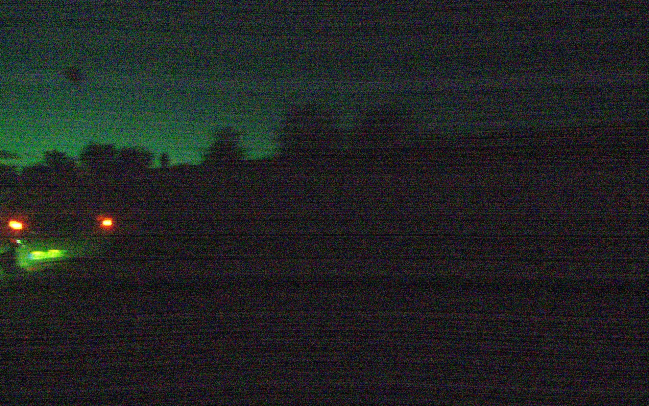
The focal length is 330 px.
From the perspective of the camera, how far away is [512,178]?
47.6 feet

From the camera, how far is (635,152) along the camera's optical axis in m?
12.6

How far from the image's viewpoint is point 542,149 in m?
22.0

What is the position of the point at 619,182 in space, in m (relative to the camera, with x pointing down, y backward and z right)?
(-0.91, -11.60, 10.30)

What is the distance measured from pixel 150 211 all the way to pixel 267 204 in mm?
9802

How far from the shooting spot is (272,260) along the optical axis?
10.5 metres

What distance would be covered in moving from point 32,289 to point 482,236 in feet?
39.2

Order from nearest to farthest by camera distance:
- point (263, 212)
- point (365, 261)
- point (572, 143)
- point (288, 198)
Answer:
point (365, 261)
point (263, 212)
point (288, 198)
point (572, 143)

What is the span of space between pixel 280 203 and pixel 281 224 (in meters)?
2.39

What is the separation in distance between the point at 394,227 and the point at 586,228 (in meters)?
6.17

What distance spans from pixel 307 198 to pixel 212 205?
6448 millimetres

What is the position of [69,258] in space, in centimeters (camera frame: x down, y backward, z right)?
(84, -588, -452)

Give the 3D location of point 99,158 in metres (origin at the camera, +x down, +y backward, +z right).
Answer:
(-6.10, -41.86, -28.46)

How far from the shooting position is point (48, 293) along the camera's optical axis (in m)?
6.17

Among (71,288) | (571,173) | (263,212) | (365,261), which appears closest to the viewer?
(71,288)

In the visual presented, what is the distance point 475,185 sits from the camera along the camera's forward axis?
1495cm

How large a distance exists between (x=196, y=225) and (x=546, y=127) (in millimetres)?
26490

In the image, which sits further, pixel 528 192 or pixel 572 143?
pixel 572 143

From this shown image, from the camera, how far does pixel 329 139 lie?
99.5ft

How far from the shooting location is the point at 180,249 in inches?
515

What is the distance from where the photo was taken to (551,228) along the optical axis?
10645 millimetres

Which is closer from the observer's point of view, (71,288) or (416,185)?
(71,288)
